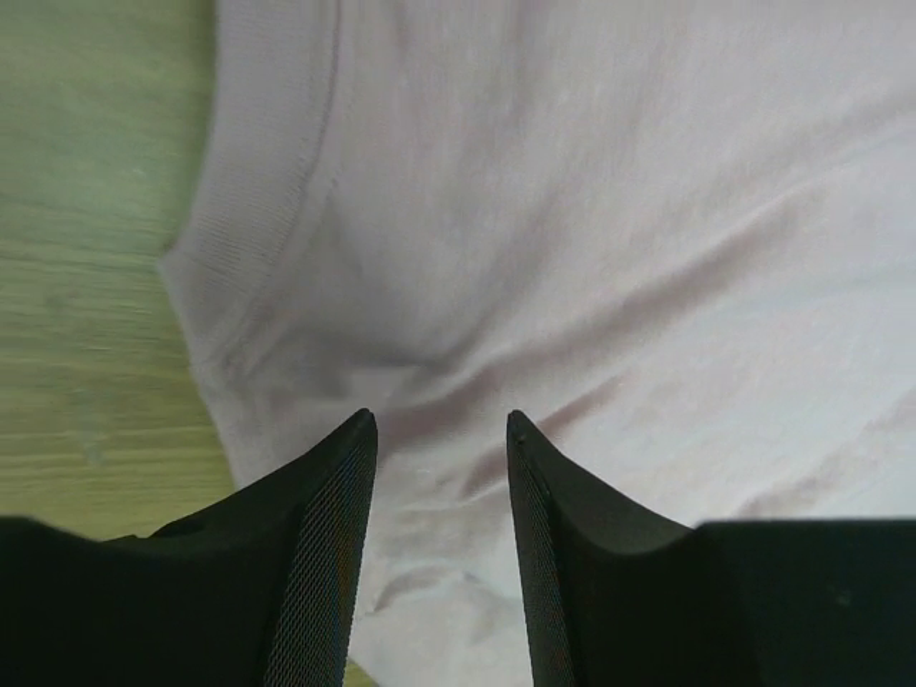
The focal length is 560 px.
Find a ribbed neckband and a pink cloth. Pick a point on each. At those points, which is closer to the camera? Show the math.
Ribbed neckband: pixel (275, 46), depth ≈ 11.4 cm
Pink cloth: pixel (621, 221), depth ≈ 15.7 cm
Comparison: 11.4 < 15.7
Closer: ribbed neckband
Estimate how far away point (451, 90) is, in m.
0.128
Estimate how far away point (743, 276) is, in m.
0.180
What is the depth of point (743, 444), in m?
0.230
